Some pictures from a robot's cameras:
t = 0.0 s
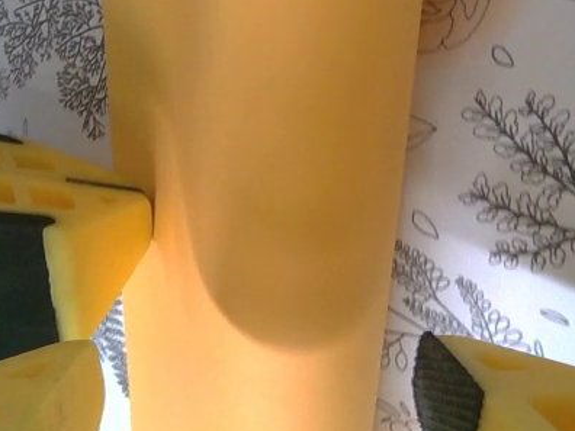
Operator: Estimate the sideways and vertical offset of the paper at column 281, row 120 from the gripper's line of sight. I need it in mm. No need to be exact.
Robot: 3 mm to the right, 34 mm up
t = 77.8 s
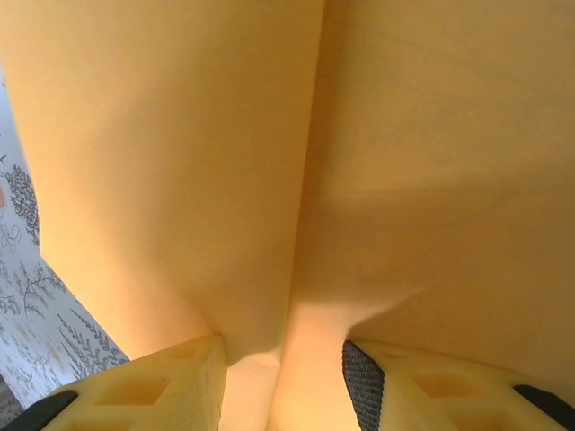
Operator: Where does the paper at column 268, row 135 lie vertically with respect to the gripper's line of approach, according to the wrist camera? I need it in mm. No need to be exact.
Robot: 55 mm up
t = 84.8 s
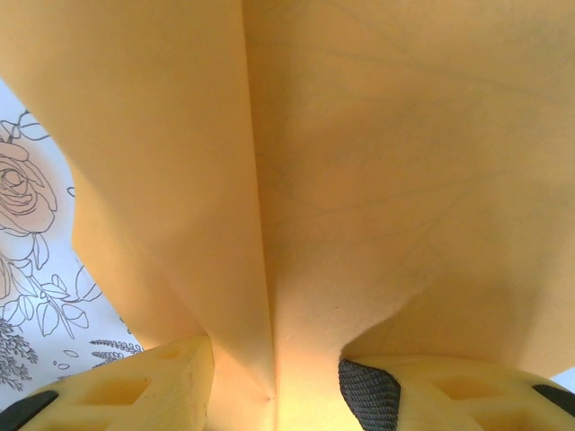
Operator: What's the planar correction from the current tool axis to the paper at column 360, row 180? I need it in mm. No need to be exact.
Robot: 12 mm to the right, 50 mm up
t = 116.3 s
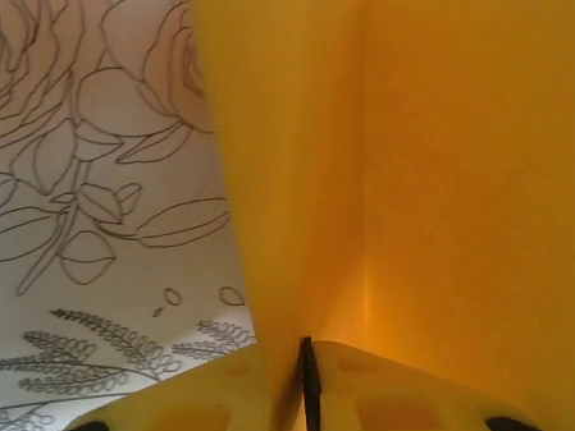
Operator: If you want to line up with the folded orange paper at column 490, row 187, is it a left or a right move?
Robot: Right
